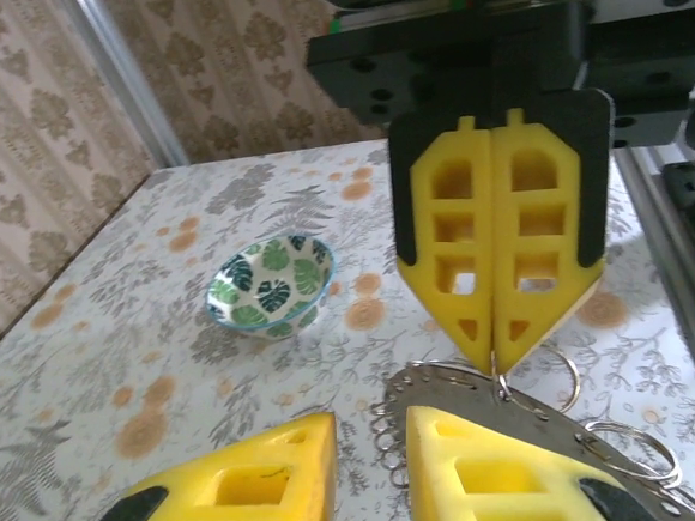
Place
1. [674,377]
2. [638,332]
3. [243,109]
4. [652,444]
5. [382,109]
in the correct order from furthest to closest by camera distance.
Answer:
[243,109] > [638,332] > [674,377] > [652,444] > [382,109]

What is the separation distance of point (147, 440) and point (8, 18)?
22.91 inches

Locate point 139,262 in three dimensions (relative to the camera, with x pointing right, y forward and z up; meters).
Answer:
(-0.270, 0.614, -0.003)

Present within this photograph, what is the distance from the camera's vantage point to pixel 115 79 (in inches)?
29.76

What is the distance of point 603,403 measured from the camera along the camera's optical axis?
0.317 metres

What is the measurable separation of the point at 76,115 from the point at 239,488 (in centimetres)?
77.9

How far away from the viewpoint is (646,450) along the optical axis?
0.287m

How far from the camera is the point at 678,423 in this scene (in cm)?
29.4

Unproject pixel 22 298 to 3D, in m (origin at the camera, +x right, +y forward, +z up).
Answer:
(-0.418, 0.607, -0.049)

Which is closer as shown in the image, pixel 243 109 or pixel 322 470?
pixel 322 470

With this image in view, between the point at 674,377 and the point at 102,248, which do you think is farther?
the point at 102,248

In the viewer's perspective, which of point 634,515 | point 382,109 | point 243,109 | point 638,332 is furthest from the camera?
point 243,109

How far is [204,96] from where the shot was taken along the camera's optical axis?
2.548ft

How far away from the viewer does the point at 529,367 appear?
13.91 inches

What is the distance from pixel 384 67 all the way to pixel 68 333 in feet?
1.790

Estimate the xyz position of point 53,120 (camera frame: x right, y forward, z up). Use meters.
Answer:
(-0.414, 0.666, 0.198)

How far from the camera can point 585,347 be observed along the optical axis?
0.353 metres

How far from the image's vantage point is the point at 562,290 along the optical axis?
0.354ft

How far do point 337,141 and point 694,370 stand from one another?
0.600 metres

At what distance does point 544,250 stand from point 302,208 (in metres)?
0.513

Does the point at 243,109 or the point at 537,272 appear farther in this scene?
the point at 243,109

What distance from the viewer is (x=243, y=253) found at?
0.471m
